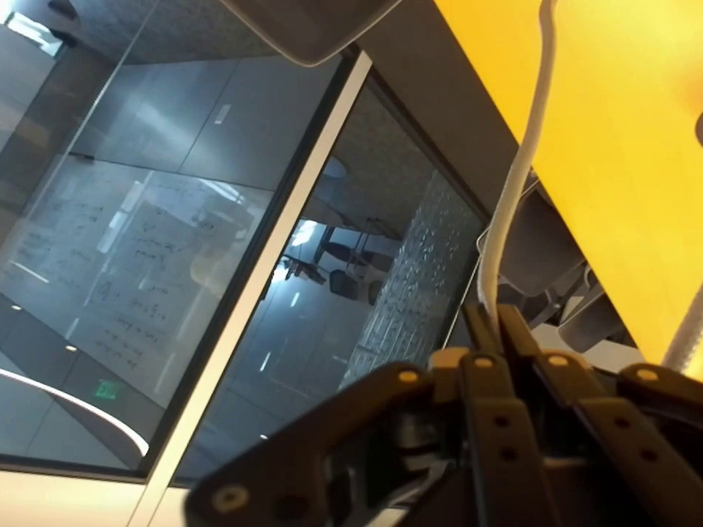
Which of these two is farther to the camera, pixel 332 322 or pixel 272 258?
pixel 332 322

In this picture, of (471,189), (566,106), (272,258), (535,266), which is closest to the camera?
(566,106)

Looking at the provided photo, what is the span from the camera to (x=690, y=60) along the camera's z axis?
76.0 centimetres

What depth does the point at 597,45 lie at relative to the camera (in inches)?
32.35

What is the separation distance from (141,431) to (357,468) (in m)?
3.135

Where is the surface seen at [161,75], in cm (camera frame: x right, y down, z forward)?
(-126.7, -126.1, 372.6)

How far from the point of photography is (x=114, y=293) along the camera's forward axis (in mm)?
3298

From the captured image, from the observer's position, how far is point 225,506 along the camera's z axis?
85 mm

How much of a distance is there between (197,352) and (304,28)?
7.509 feet

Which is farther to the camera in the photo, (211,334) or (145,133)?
(145,133)

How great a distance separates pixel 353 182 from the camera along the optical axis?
12.512ft

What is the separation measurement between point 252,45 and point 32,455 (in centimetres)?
253.0

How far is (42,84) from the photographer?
3557mm

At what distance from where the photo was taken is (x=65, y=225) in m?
3.632

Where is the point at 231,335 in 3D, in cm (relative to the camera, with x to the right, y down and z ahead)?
(-61.0, 36.9, 279.4)

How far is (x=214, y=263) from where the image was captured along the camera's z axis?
2.970 metres

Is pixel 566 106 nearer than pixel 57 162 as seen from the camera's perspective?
Yes

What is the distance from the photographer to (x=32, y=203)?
11.658 ft

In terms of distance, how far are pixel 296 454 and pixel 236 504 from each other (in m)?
0.014

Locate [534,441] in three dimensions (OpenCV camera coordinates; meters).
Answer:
(0.032, 0.031, 0.091)

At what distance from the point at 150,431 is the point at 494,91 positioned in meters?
2.580

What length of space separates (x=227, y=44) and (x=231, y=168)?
2.709 ft

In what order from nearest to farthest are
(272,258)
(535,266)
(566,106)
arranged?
(566,106), (535,266), (272,258)
